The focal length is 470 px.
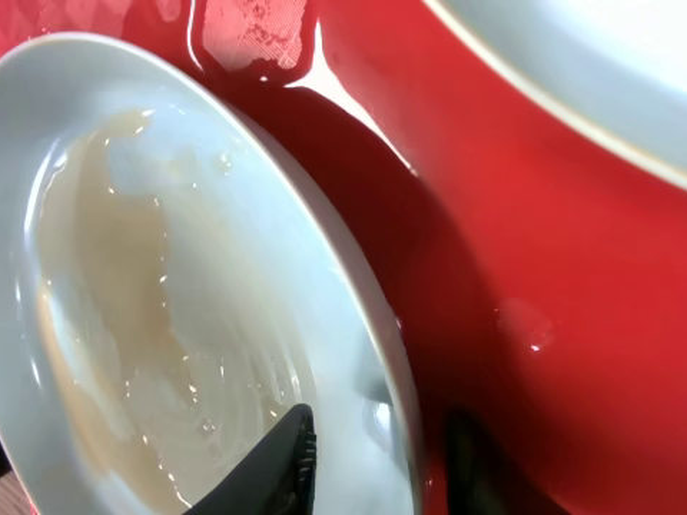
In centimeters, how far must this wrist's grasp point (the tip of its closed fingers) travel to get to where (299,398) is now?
2.6

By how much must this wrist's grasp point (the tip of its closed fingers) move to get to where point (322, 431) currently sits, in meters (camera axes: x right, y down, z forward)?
(-0.012, 0.007, 0.016)

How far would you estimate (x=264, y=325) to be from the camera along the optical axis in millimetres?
114

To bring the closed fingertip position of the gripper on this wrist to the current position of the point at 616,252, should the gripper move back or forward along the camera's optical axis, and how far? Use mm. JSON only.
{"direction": "back", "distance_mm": 22}

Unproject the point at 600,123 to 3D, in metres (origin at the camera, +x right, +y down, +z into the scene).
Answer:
(0.037, -0.019, 0.064)

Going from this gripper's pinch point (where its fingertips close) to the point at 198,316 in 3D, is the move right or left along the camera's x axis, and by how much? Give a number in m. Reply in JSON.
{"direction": "left", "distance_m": 0.047}

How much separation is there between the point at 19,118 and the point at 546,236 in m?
0.145

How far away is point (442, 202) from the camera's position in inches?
3.45

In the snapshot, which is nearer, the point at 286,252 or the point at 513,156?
the point at 513,156

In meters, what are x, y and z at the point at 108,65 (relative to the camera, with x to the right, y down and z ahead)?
(-0.055, -0.045, 0.113)

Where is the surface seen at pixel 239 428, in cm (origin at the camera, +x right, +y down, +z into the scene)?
(-2.8, 4.7, 13.0)

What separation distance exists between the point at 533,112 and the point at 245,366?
91 millimetres

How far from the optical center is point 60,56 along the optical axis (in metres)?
0.114

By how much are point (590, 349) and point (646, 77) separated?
0.045m

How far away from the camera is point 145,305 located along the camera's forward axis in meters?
0.143

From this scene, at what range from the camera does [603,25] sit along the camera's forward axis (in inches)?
2.53

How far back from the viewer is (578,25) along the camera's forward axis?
0.066m

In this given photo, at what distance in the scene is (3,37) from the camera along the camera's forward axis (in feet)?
0.533

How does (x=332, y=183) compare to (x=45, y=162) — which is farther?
(x=45, y=162)

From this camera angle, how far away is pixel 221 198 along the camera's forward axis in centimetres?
11.2

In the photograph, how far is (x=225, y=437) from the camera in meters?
0.134

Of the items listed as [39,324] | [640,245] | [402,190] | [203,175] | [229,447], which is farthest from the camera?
[39,324]

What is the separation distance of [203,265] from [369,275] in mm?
49

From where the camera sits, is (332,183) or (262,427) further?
(262,427)

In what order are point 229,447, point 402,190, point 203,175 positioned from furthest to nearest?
point 229,447 → point 203,175 → point 402,190

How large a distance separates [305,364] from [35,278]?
0.122m

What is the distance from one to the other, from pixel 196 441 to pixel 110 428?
0.045 m
